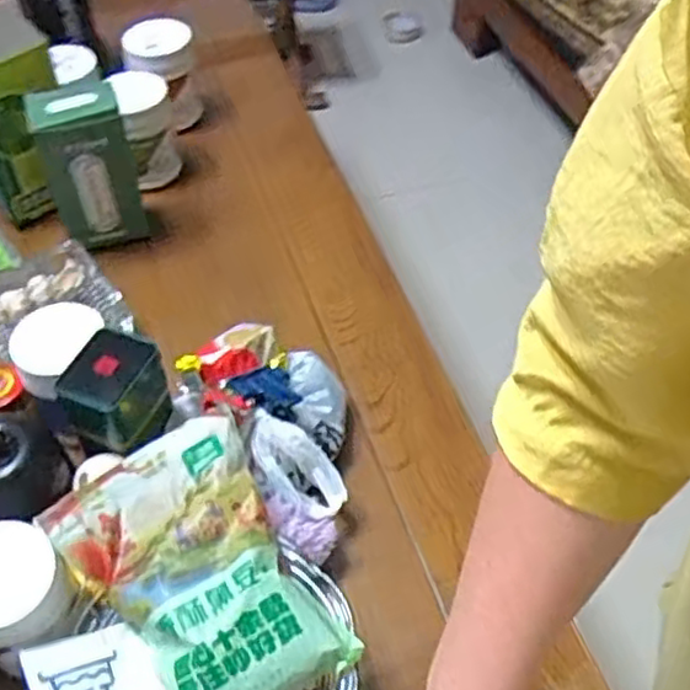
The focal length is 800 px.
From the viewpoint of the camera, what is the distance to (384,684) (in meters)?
0.66

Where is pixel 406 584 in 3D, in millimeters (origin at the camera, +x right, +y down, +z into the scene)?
(57, 223, 721)

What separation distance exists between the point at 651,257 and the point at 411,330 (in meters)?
0.68

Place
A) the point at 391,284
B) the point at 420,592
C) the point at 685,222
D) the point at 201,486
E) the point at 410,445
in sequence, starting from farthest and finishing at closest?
the point at 391,284, the point at 410,445, the point at 420,592, the point at 201,486, the point at 685,222

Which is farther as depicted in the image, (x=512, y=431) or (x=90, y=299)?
(x=90, y=299)

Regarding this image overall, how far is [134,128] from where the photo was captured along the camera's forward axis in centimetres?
102.1

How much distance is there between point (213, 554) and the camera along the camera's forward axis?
1.990 ft

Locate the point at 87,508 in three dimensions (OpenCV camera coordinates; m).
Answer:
(-0.214, 0.137, 0.645)

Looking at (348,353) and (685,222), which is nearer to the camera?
(685,222)

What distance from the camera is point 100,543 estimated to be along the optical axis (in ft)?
2.04

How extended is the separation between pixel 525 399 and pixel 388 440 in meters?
0.46

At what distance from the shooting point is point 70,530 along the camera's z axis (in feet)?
2.04

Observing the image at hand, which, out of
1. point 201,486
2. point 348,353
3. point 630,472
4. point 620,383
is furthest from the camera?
point 348,353

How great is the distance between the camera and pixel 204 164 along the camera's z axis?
1166mm

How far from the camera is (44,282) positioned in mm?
914

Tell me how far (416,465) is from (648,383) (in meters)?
0.51

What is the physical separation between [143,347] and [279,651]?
0.29 metres

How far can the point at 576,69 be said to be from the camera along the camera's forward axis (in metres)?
1.80

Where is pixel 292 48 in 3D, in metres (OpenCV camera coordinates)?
(-0.148, -0.792, 2.280)

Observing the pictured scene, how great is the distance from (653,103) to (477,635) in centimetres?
23.9

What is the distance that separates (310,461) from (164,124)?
0.55 metres

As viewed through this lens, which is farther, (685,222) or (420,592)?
(420,592)
